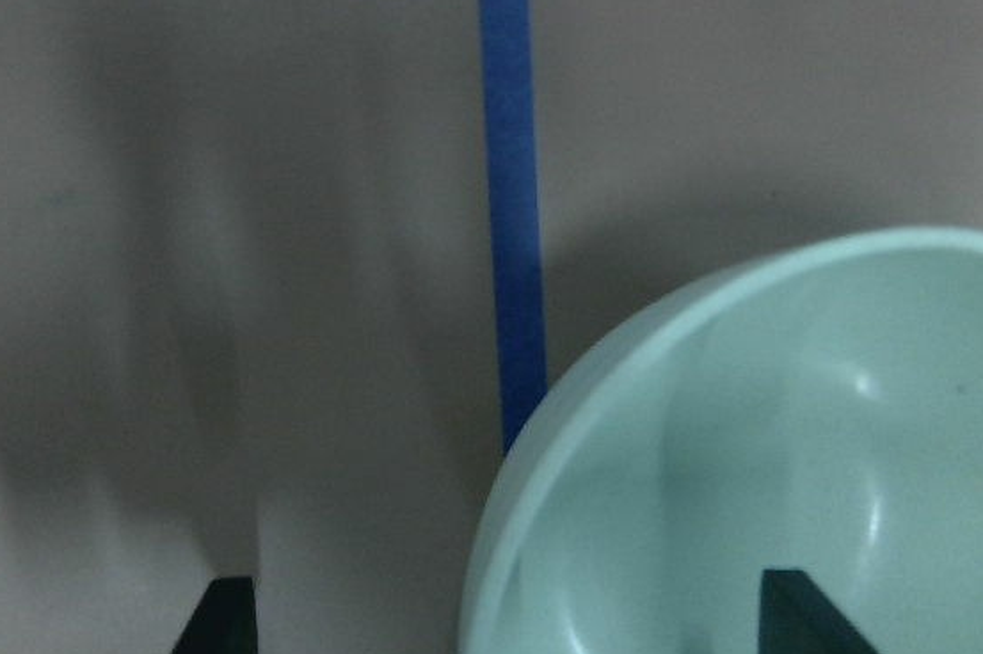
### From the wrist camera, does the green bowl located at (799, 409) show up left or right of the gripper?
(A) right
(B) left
(A)

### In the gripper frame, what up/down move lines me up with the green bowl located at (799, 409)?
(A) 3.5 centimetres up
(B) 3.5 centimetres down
(A)

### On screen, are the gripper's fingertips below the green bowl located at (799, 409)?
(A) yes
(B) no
(A)

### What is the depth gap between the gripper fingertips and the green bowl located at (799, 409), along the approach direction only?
0.5 centimetres.

